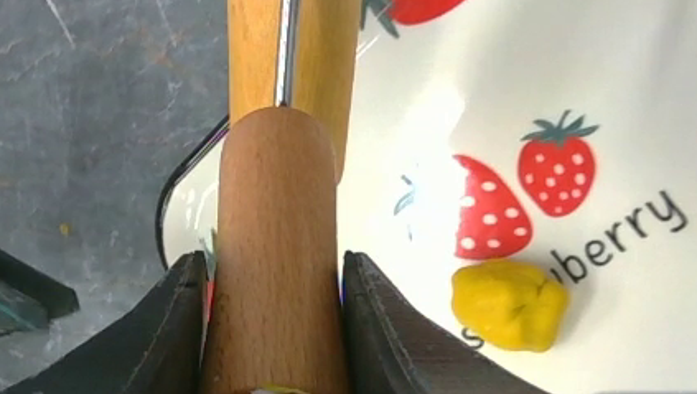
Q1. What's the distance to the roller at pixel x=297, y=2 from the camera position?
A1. Approximately 177mm.

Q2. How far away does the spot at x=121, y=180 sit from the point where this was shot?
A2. Approximately 437mm.

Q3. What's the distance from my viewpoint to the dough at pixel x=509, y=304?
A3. Approximately 295mm.

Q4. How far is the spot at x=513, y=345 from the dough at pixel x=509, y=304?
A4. Approximately 18mm.

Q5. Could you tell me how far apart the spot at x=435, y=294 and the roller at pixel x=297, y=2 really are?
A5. Approximately 195mm.

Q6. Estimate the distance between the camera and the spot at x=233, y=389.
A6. Approximately 109mm.

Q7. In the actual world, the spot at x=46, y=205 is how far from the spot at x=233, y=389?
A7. Approximately 409mm.

